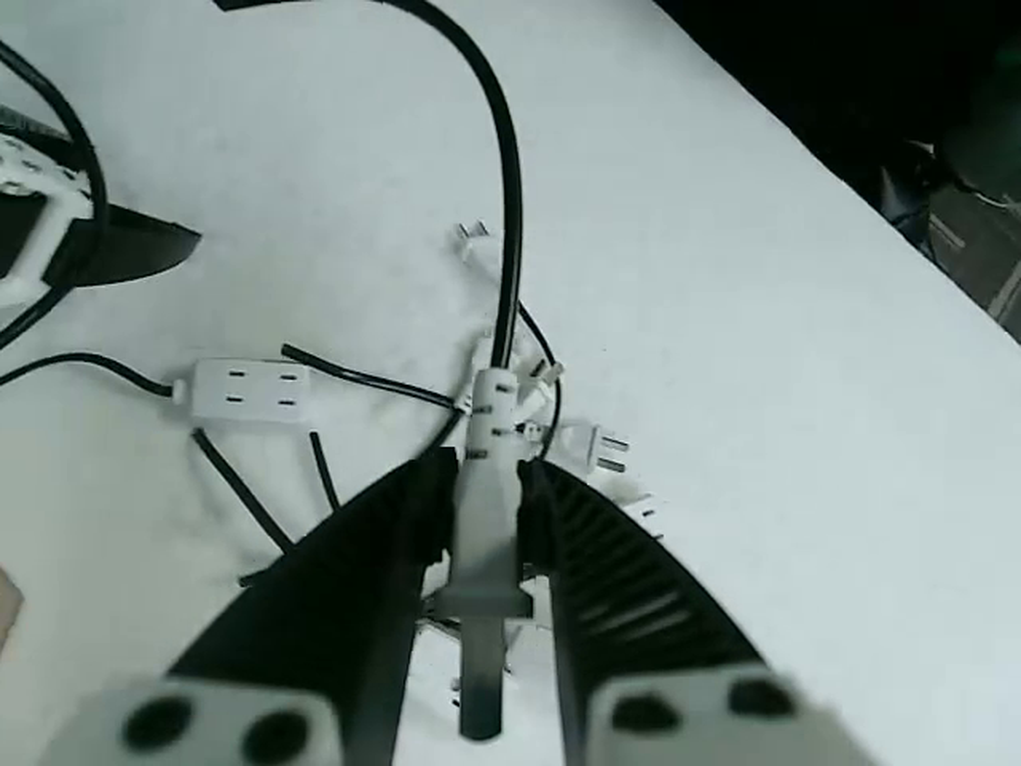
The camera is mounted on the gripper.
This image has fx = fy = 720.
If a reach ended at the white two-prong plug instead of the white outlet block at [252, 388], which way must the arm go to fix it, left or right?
left
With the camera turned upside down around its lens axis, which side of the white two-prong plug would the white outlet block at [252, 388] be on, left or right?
right
